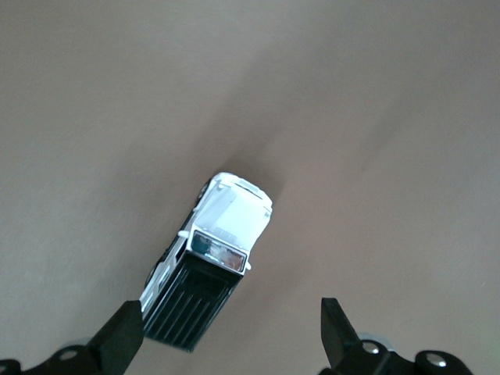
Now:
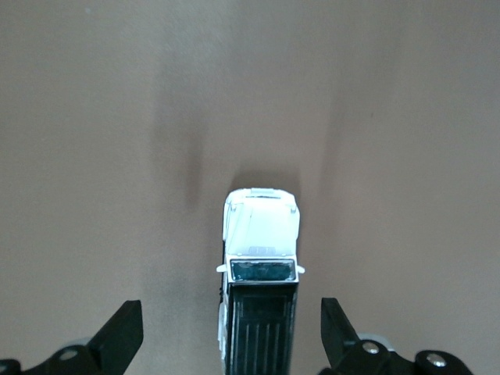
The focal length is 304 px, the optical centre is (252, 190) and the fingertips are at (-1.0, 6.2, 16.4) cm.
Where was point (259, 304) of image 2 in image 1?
[202, 279]
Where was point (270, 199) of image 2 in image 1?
[253, 196]
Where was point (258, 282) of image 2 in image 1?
[211, 260]
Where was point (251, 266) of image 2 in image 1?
[211, 244]
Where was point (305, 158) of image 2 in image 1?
[294, 175]
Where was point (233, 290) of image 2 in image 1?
[186, 257]
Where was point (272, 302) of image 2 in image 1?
[214, 282]
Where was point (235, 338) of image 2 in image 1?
[166, 299]
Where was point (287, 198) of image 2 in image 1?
[267, 201]
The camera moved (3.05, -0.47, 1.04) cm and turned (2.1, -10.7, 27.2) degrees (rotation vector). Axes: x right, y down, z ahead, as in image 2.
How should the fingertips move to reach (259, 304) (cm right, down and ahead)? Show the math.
Same point in image 1: (202, 279)
Lens distortion: small
Without the rotation = (202, 279) rotated by (-2.1, 10.7, -27.2) degrees = (306, 291)
Parallax in x = 306 − 259 = 47 px
Pixels from centre = 306 − 252 = 54 px
Depth = (focal length × move right − pixels from centre × move ahead) ÷ parallax = (304 × 3.05 − 54 × 1.04) ÷ 47 = (927.2 − 56.16) ÷ 47 = 871.04 ÷ 47 = 18.5 cm
Right of the camera = (x − centre x) × depth ÷ focal length = (259 − 252) × 18.5 ÷ 304 = 0.4 cm
Down from the camera = (y − centre y) × depth ÷ focal length = (304 − 190) × 18.5 ÷ 304 = 6.9 cm
From the fingertips = (right, down, depth) − fingertips = (0.4, 6.9, 18.5) − (-1.0, 6.2, 16.4) = (1.4, 0.7, 2.1) cm
If I closed now, would that point be between the fingertips? no
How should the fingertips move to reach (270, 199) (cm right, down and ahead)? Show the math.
Same point in image 1: (253, 196)
Lens distortion: small
Without the rotation = (253, 196) rotated by (-2.1, 10.7, -27.2) degrees = (314, 192)
Parallax in x = 314 − 270 = 44 px
Pixels from centre = 314 − 252 = 62 px
Depth = (focal length × move right − pixels from centre × move ahead) ÷ parallax = (304 × 3.05 − 62 × 1.04) ÷ 44 = (927.2 − 64.48) ÷ 44 = 862.72 ÷ 44 = 19.6 cm
Right of the camera = (x − centre x) × depth ÷ focal length = (270 − 252) × 19.6 ÷ 304 = 1.2 cm
Down from the camera = (y − centre y) × depth ÷ focal length = (199 − 190) × 19.6 ÷ 304 = 0.6 cm
From the fingertips = (right, down, depth) − fingertips = (1.2, 0.6, 19.6) − (-1.0, 6.2, 16.4) = (2.2, -5.6, 3.2) cm
If I closed now, would that point be between the fingertips? no
